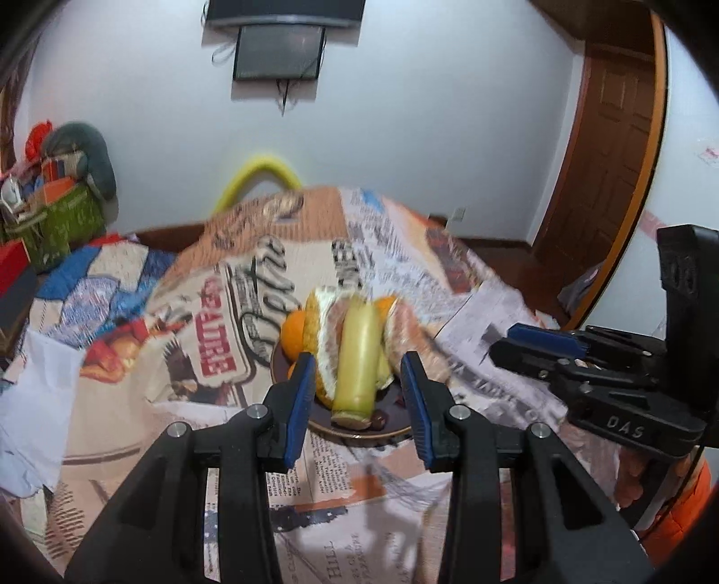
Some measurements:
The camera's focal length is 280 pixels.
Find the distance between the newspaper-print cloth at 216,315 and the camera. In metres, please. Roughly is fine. 0.31 metres
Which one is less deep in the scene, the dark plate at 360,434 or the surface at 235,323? the dark plate at 360,434
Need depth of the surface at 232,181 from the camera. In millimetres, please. 1228 millimetres
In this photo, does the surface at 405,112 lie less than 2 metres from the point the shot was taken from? yes
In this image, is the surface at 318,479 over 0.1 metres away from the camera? yes
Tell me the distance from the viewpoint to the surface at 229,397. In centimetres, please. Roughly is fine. 23 centimetres
